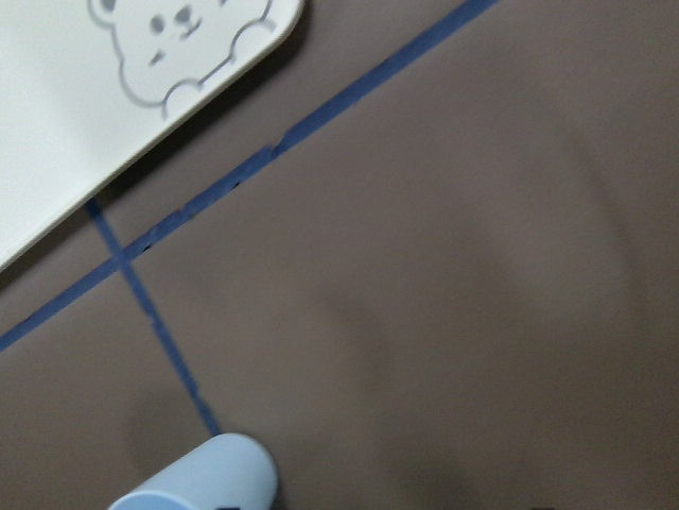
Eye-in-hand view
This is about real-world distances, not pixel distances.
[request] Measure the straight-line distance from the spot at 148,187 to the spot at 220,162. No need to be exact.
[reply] In the real scene, the spot at 148,187 and the spot at 220,162 are separated by 53 millimetres, point to point.
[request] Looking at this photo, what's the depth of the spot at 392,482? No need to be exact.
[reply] The spot at 392,482 appears at a camera distance of 294 millimetres.
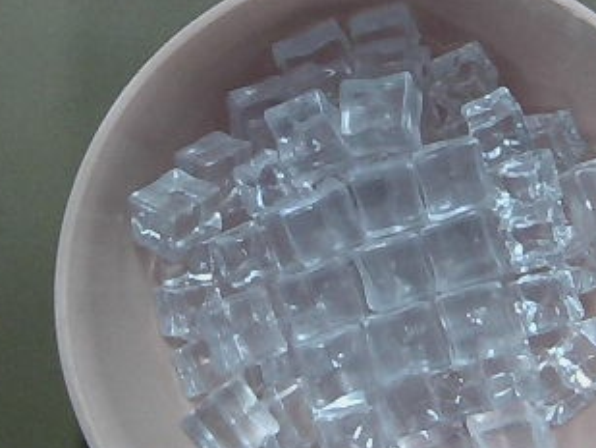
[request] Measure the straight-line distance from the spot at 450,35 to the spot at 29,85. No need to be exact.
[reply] In the real scene, the spot at 450,35 and the spot at 29,85 are separated by 169 millimetres, point to point.
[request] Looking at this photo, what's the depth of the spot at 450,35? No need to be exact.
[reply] The spot at 450,35 appears at a camera distance of 303 millimetres.
